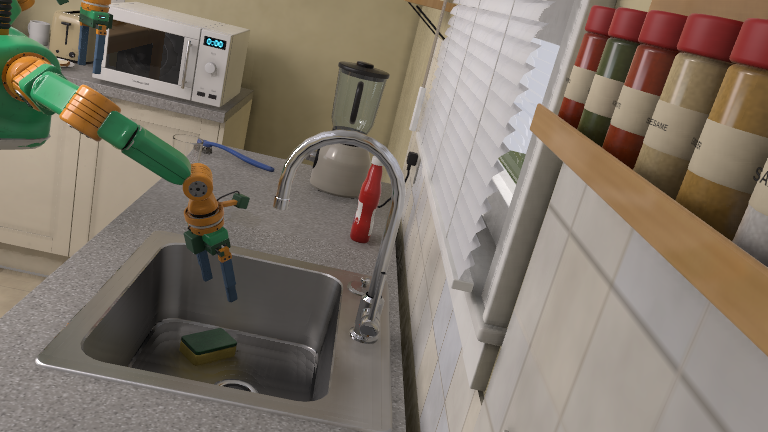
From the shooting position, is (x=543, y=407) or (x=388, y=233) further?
(x=388, y=233)

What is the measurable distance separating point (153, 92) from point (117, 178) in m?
0.384

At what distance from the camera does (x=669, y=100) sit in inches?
12.67

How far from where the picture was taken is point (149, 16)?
2479 millimetres

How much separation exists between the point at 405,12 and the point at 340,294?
2056 millimetres

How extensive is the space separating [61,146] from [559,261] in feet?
8.364

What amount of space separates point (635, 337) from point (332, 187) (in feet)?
5.053

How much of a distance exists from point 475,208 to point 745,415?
0.458 metres

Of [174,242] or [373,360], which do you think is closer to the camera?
[373,360]

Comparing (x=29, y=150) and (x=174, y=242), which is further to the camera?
(x=29, y=150)

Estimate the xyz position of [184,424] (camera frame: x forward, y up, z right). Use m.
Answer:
(0.877, -0.272, -0.260)

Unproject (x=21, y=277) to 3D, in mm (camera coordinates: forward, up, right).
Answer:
(2862, -262, -1543)

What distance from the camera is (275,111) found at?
3.231 metres

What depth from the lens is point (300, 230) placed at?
162.2 cm

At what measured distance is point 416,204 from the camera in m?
1.625

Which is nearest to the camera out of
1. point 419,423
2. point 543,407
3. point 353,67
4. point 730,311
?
point 730,311

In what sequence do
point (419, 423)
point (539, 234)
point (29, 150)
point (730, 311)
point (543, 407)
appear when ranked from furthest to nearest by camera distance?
point (29, 150) → point (419, 423) → point (539, 234) → point (543, 407) → point (730, 311)

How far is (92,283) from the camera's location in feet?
3.796

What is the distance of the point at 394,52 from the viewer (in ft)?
10.317

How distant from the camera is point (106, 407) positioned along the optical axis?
2.861 ft

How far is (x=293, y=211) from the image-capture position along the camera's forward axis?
1.736m

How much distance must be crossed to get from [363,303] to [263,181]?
839 millimetres

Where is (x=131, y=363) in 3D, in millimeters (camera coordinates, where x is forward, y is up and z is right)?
(1253, -275, -471)
